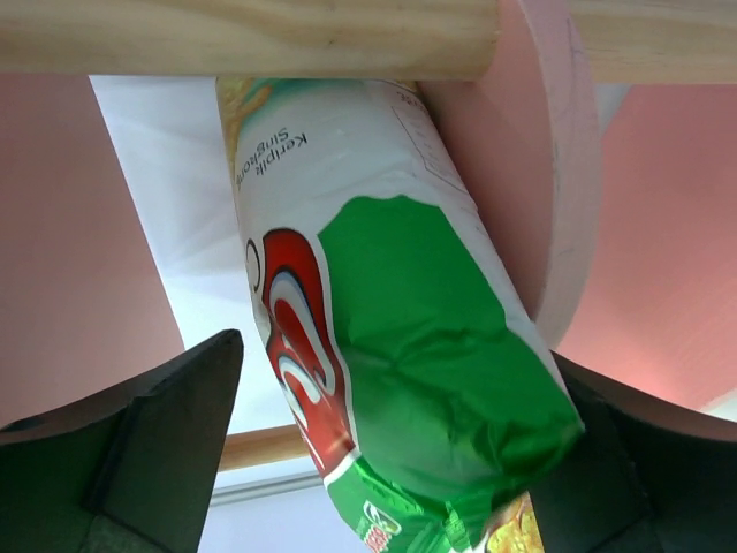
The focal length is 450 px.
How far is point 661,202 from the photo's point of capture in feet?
0.907

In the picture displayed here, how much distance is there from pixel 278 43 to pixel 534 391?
11.3 centimetres

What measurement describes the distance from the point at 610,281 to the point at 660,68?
19.1cm

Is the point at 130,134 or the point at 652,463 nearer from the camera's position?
the point at 652,463

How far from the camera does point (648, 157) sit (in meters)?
0.282

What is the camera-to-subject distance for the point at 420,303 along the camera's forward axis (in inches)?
3.58

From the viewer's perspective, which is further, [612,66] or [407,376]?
[612,66]

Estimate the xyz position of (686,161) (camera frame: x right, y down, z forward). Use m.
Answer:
(0.182, -0.069, 0.258)

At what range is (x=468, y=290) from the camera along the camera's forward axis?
0.311 ft

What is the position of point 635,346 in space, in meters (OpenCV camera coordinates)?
(0.180, 0.044, 0.307)

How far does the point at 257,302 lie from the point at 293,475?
102.7cm

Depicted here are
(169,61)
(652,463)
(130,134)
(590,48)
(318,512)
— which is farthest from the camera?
(318,512)

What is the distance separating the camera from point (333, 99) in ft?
0.438

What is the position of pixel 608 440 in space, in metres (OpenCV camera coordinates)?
(0.043, 0.029, 0.081)

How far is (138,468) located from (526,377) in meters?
0.076

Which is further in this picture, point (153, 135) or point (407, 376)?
point (153, 135)

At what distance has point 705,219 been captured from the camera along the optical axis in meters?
0.251

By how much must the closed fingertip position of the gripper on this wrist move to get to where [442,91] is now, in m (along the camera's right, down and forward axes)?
(0.028, -0.091, 0.021)

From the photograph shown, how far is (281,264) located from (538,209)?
7.3cm

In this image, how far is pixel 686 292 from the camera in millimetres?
266

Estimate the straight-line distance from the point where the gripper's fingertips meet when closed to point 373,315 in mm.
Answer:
59

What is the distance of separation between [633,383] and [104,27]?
0.347m

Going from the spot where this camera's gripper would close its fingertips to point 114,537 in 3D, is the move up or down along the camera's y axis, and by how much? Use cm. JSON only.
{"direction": "down", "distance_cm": 2.5}

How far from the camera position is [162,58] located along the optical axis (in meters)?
0.124

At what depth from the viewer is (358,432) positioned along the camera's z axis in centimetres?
9.4

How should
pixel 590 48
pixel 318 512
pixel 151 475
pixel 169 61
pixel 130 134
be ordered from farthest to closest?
1. pixel 318 512
2. pixel 130 134
3. pixel 590 48
4. pixel 169 61
5. pixel 151 475

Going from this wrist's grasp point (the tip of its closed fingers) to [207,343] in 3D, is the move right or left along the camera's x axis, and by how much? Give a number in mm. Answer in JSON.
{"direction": "left", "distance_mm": 46}
